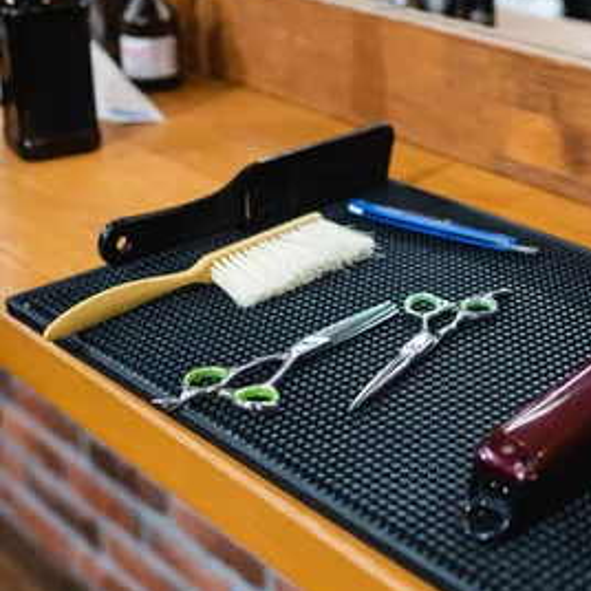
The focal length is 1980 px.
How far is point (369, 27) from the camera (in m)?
1.30
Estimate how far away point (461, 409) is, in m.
0.94
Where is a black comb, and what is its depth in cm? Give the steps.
Pixel: (259, 195)
Edge pixels: (100, 252), (391, 148)
Apparent span = √((391 − 100)² + (252 − 148)²) = 309 px
Real span ≈ 17.7 cm
Distance = focal length × real span ÷ apparent span = 1980 × 17.7 ÷ 309 = 113.4 cm
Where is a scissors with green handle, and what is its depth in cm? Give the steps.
Pixel: (283, 360)
Edge pixels: (162, 409), (398, 309)
Apparent span = √((398 − 162)² + (409 − 309)²) = 256 px
Real span ≈ 12.5 cm
Distance = focal length × real span ÷ apparent span = 1980 × 12.5 ÷ 256 = 96.7 cm
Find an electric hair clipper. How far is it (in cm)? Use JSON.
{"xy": [589, 415], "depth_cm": 88.2}
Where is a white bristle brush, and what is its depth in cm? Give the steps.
Pixel: (234, 270)
Edge pixels: (45, 331), (371, 239)
Apparent span = √((371 − 45)² + (331 − 239)²) = 339 px
Real span ≈ 18.4 cm
Distance = focal length × real span ÷ apparent span = 1980 × 18.4 ÷ 339 = 107.5 cm
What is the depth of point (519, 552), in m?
0.85
